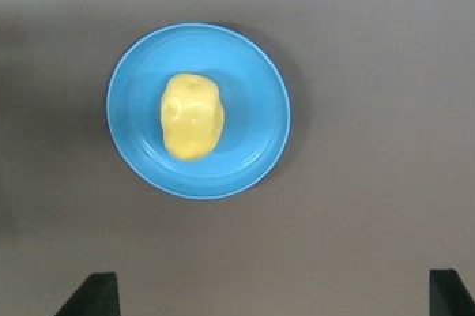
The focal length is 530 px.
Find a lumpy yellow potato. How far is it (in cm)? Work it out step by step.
Pixel: (192, 112)
Endpoints: (192, 74), (192, 158)
Span in pixels = 158 - 74 = 84 px
Physical span ≈ 8.8 cm
Distance from the camera = focal length * physical span / span in pixels = 530 * 8.8 / 84 = 55.5 cm
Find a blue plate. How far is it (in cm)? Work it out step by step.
Pixel: (211, 51)
Endpoints: (108, 111), (289, 111)
Span in pixels = 289 - 108 = 181 px
Physical span ≈ 19.7 cm
Distance from the camera = focal length * physical span / span in pixels = 530 * 19.7 / 181 = 57.7 cm
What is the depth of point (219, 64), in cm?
56.8
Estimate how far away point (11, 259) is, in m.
0.65
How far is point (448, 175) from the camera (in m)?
0.60
